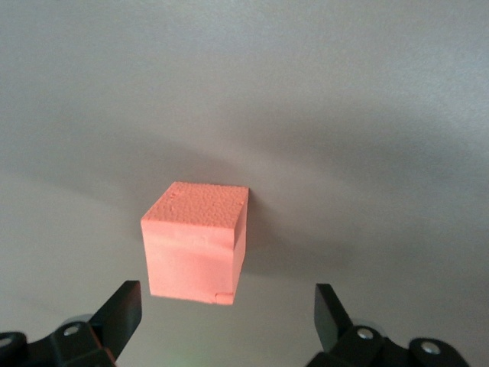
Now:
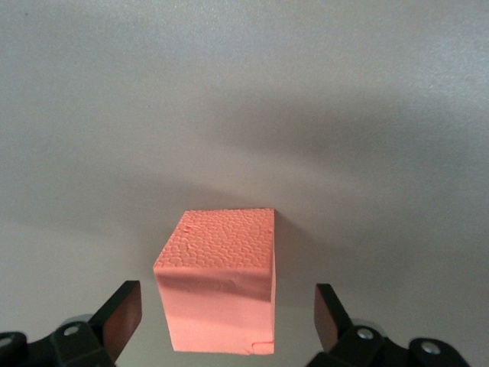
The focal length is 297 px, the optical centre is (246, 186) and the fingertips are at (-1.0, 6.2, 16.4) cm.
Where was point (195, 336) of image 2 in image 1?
[169, 282]
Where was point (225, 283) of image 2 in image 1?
[197, 239]
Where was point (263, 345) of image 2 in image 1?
[225, 296]
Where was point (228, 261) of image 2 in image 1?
[202, 222]
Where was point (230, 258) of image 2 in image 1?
[204, 219]
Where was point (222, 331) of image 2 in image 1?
[192, 280]
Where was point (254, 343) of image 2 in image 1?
[217, 294]
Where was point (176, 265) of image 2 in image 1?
[160, 220]
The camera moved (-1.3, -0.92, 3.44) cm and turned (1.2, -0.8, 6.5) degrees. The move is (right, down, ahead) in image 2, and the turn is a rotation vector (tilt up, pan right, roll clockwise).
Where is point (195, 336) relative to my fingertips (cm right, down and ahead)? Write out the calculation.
In image 1: (169, 282)
Lens distortion: small
Corrected for the turn = (169, 282) rotated by (-1.2, 0.8, -6.5) degrees = (185, 297)
Parallax in y = 297 - 336 = -39 px
Pixels from centre = 297 - 186 = 111 px
Depth = (focal length × move down - pixels from centre × move ahead) / parallax = (297 × (-0.92) - 111 × 3.44) / (-39) = (-273.24 - 381.84) / (-39) = -655.08 / (-39) = 16.8 cm
Right of the camera = (x - centre x) × depth / focal length = (195 - 246) × 16.8 / 297 = -2.9 cm
Down from the camera = (y - centre y) × depth / focal length = (336 - 186) × 16.8 / 297 = 8.5 cm
From the fingertips = (right, down, depth) - fingertips = (-2.9, 8.5, 16.8) - (-1.0, 6.2, 16.4) = (-1.9, 2.3, 0.4) cm
Would closing now pinch that exact spot? no
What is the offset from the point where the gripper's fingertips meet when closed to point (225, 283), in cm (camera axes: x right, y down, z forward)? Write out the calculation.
In image 1: (197, 239)
Lens distortion: small
Corrected for the turn = (197, 239) rotated by (-1.2, 0.8, -6.5) degrees = (208, 250)
Parallax in y = 250 - 283 = -33 px
Pixels from centre = 250 - 186 = 64 px
Depth = (focal length × move down - pixels from centre × move ahead) / parallax = (297 × (-0.92) - 64 × 3.44) / (-33) = (-273.24 - 220.16) / (-33) = -493.4 / (-33) = 15.0 cm
Right of the camera = (x - centre x) × depth / focal length = (225 - 246) × 15.0 / 297 = -1.1 cm
Down from the camera = (y - centre y) × depth / focal length = (283 - 186) × 15.0 / 297 = 4.9 cm
From the fingertips = (right, down, depth) - fingertips = (-1.1, 4.9, 15.0) - (-1.0, 6.2, 16.4) = (-0.1, -1.3, -1.4) cm
Would closing now pinch that exact spot? maybe
